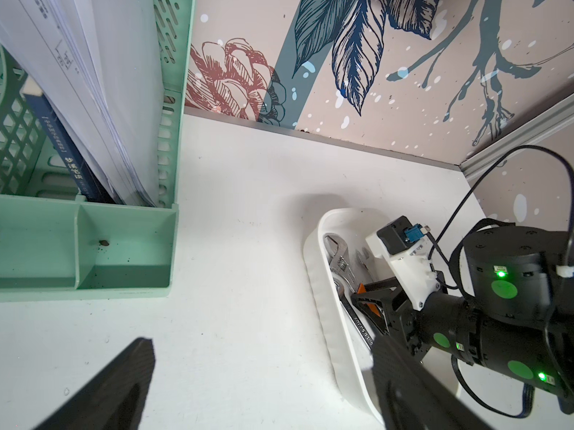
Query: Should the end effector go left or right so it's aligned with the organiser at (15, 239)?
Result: left
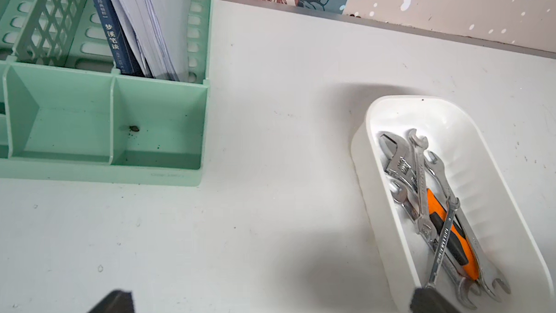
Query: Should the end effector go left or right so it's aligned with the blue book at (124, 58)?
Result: left
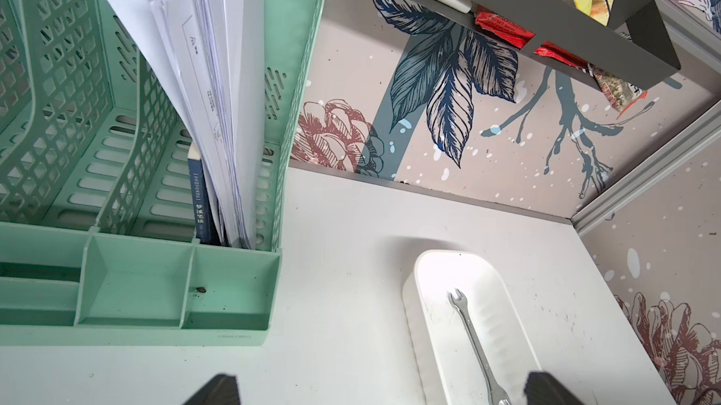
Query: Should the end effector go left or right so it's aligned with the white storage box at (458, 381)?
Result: right
